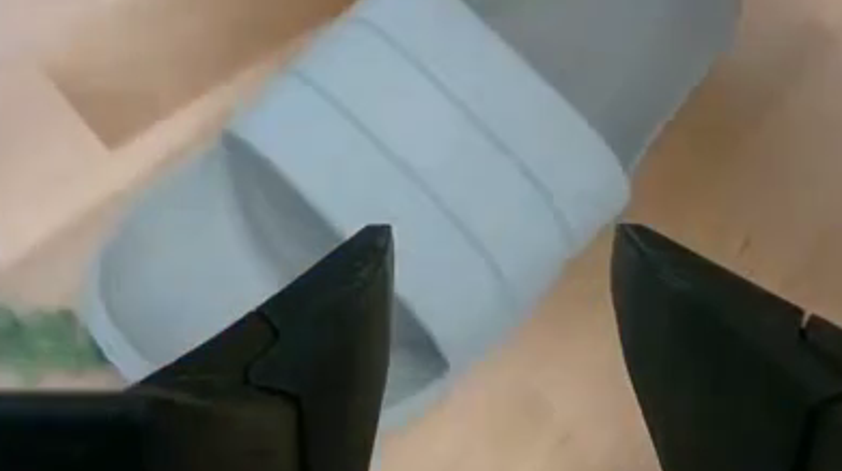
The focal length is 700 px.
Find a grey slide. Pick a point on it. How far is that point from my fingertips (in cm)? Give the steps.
Where the fingertips would meet: at (486, 257), depth ~ 11.0 cm
Grey slide: at (461, 117), depth ~ 18.8 cm
Forward = object depth - fingertip depth = 18.8 - 11.0 = 7.8 cm
Right of the fingertips ~ 0.1 cm
Down from the fingertips ~ -2.4 cm
Total distance = sqrt(forward**2 + right**2 + down**2) = sqrt(7.8**2 + 0.1**2 + (-2.4)**2) = 8.2 cm
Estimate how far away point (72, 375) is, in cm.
18.9
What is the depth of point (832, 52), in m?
0.341
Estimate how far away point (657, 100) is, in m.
0.268
